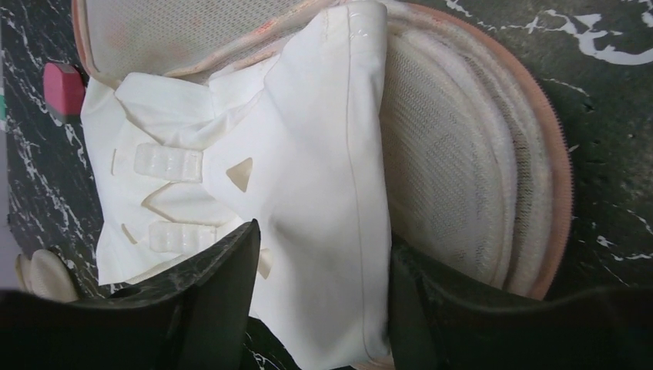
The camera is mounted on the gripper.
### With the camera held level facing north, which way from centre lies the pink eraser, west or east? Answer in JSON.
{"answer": "west"}

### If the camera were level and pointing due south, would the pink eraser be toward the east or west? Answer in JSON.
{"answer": "east"}

